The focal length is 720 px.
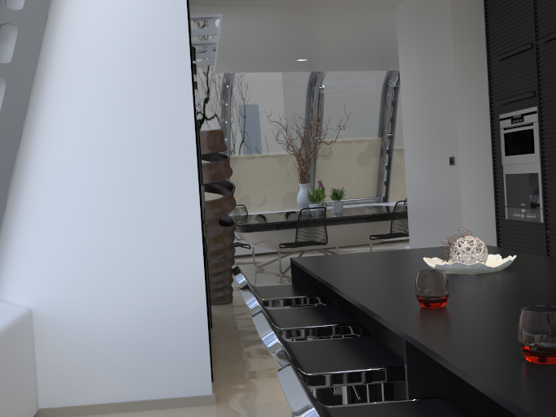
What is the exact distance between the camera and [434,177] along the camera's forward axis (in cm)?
644

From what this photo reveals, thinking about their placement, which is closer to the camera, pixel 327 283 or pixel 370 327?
pixel 327 283

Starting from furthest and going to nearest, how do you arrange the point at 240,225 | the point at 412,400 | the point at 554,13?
the point at 240,225
the point at 554,13
the point at 412,400

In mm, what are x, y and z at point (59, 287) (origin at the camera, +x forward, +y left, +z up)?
(4004, 1227, -443)

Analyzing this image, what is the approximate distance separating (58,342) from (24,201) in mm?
813

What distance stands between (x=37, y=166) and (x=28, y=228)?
13.8 inches

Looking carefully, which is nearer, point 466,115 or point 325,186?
point 466,115

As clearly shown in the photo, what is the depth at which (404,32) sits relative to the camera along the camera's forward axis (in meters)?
7.03

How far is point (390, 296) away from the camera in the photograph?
234 centimetres

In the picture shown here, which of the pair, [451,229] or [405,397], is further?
[451,229]

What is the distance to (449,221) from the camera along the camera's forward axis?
6.14 m

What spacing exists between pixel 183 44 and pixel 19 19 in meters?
0.89

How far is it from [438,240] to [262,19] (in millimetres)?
2850

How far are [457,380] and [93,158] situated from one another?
8.96ft

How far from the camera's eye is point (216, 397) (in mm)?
4239

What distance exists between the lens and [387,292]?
95.4 inches

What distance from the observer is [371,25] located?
8005 mm

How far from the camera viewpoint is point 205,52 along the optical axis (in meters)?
10.6

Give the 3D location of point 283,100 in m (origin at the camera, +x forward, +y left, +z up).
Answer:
(12.36, -0.09, 1.85)

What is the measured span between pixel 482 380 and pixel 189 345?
291cm

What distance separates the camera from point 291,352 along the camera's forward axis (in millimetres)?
2100

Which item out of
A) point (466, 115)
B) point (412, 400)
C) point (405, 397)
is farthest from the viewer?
point (466, 115)

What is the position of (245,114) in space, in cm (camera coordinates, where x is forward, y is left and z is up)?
(1219, 56, 160)
